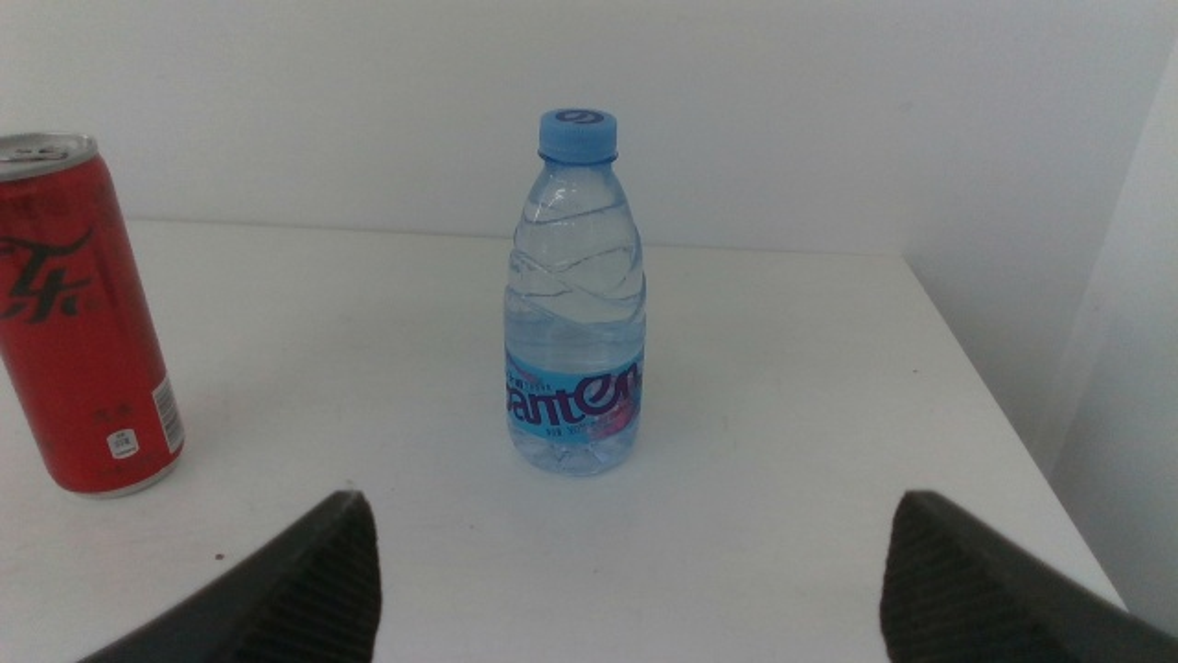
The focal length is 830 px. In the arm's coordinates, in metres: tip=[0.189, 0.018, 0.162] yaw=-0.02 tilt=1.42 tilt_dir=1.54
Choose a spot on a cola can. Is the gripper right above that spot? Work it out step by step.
Cola can: pixel (83, 315)
Spot straight below the gripper: below the picture
Offset right in the picture ≈ -0.202 m
Offset up in the picture ≈ 0.201 m
Picture right, in the arm's axes = (cos(yaw), sin(yaw)) = (cos(-0.02), sin(-0.02)) = (1.000, -0.020)
Picture up, in the arm's axes = (-sin(yaw), cos(yaw)) = (0.020, 1.000)
Move = offset right × picture right + offset up × picture up = -0.202 × (1.000, -0.020) + 0.201 × (0.020, 1.000) = (-0.198, 0.205) m
Target = tip + move = (0.189, 0.018) + (-0.198, 0.205) = (-0.009, 0.223) m
Length of the move = √((-0.198)² + 0.205²) = 0.285 m
Lined up (within 0.02 m)? 0.285 ≥ 0.02, so no
